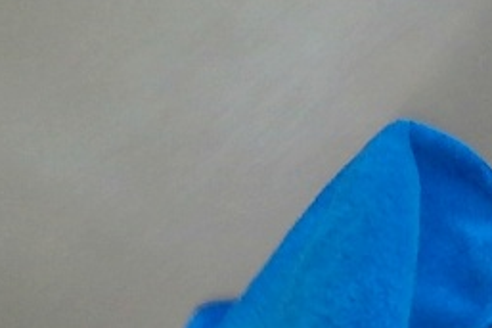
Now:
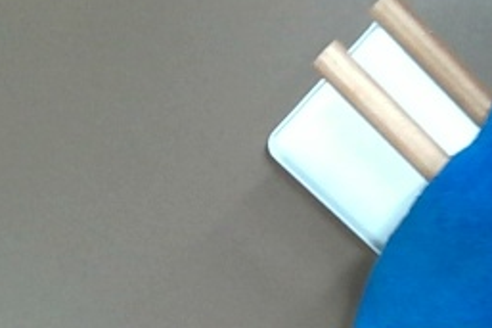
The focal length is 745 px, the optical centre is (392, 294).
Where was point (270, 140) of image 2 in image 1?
out of view
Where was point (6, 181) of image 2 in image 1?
out of view
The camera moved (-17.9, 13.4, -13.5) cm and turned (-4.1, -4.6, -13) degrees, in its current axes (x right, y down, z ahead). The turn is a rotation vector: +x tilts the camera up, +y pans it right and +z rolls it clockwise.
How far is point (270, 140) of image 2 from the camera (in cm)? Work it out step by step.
Same point in image 1: out of view, so can't triangulate
Estimated depth ~ 42.3 cm
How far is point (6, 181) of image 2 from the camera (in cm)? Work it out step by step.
Same point in image 1: out of view, so can't triangulate
Estimated depth ~ 40.5 cm
